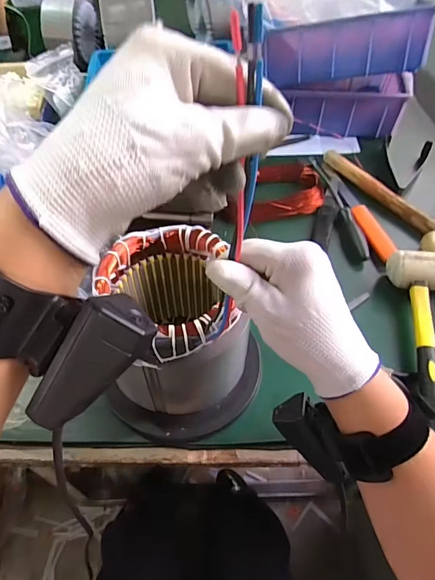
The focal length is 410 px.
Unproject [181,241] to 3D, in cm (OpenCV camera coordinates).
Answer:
(-3.8, -4.8, 41.1)

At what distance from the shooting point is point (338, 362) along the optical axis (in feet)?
0.813

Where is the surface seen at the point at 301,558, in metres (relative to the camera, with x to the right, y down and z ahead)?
(0.234, 0.758, 1.115)

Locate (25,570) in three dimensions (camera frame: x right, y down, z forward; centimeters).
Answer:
(-51.0, 74.2, 99.5)

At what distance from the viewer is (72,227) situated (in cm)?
16.3

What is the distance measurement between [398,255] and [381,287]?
0.182 feet

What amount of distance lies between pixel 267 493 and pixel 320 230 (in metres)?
0.865

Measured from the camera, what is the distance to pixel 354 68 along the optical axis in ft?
2.364

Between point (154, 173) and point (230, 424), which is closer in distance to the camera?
point (154, 173)

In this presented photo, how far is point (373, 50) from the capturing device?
2.297 ft

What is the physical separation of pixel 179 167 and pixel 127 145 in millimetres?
23

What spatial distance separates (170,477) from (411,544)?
3.118 ft

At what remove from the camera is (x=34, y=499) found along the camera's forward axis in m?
1.071

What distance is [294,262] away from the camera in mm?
254

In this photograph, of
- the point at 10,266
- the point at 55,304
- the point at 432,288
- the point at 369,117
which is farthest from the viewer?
the point at 369,117

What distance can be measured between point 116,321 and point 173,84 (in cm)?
10.3

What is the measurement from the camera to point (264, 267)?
0.265m

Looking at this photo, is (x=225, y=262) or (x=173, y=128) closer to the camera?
(x=173, y=128)

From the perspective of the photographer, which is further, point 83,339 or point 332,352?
point 332,352

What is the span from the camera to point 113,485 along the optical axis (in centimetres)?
115.9

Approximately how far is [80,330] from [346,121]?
0.774 m

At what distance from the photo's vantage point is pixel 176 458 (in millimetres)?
445

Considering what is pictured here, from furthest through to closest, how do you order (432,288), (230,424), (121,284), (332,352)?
(432,288)
(230,424)
(121,284)
(332,352)
